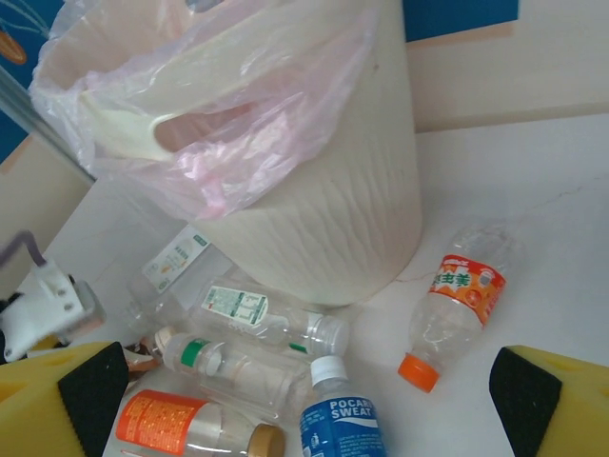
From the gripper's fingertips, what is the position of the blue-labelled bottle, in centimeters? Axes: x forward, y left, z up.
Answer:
[17.8, -2.5, -11.1]
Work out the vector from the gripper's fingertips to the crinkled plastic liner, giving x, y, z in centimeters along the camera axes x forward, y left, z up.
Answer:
[9.1, 5.0, 9.5]
